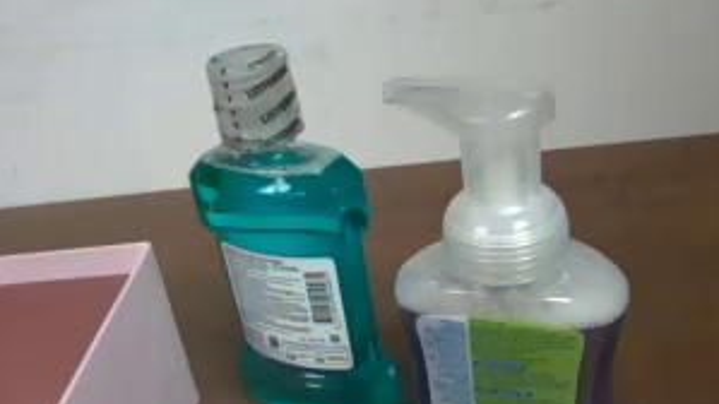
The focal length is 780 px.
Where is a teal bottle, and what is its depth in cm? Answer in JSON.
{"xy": [277, 186], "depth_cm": 29.9}
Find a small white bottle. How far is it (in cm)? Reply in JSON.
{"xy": [513, 294], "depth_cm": 26.0}
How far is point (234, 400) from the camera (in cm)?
39.7
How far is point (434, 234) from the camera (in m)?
0.521
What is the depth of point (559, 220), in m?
0.259
